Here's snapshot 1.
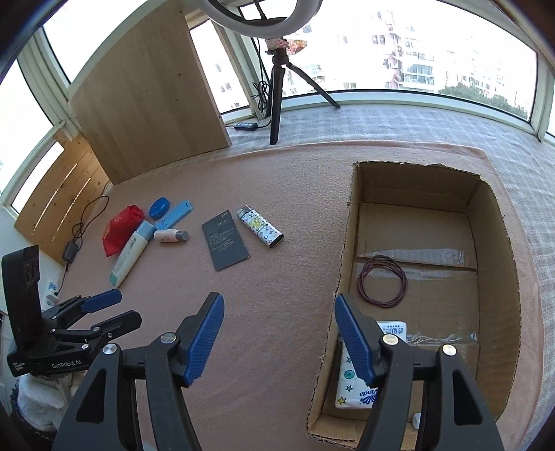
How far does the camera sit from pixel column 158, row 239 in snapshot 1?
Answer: Maybe 32.5 cm.
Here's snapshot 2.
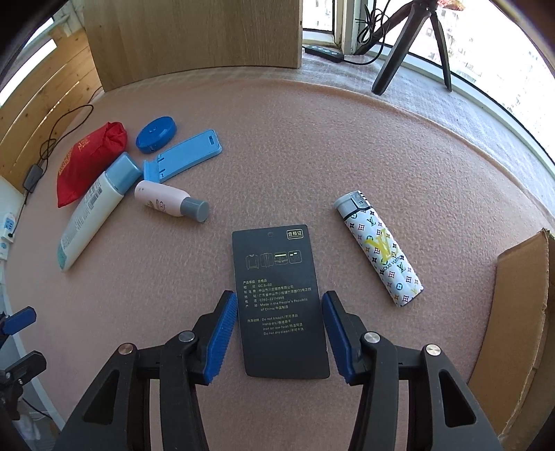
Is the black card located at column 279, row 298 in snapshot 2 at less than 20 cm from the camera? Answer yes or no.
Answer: Yes
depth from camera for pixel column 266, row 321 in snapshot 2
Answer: About 11.8 cm from the camera.
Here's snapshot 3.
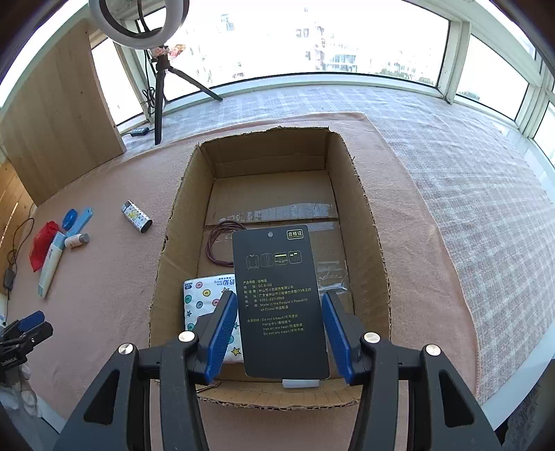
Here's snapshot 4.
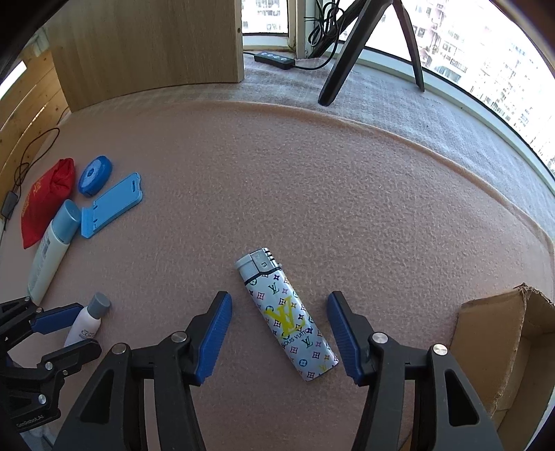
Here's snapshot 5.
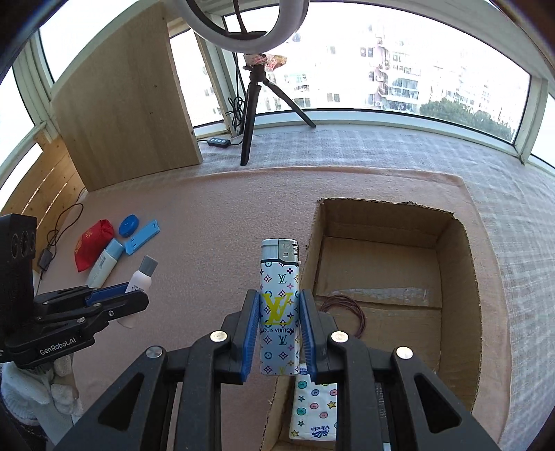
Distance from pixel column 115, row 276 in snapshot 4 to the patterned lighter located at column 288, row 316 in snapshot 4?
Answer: About 13.8 cm.
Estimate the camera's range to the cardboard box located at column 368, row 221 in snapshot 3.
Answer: It's roughly 16.1 cm from the lens.
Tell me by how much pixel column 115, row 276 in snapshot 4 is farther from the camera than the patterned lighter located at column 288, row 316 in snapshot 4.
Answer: It's 2.2 cm farther away.
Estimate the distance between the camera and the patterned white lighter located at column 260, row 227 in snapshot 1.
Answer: Close to 27.4 cm.
